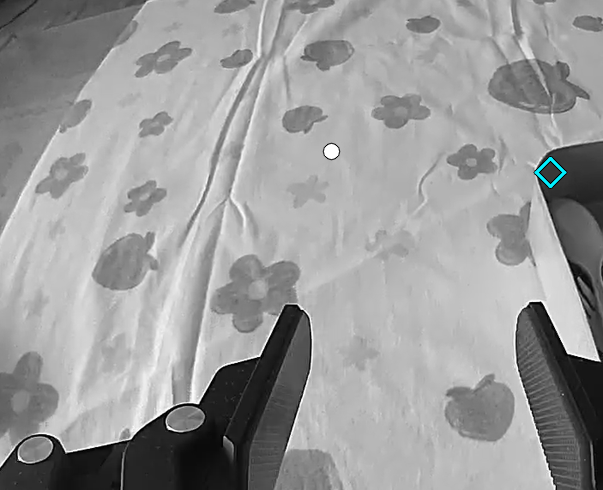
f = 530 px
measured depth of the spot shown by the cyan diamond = 272 millimeters
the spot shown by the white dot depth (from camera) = 388 millimeters
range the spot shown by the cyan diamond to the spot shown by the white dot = 168 millimeters
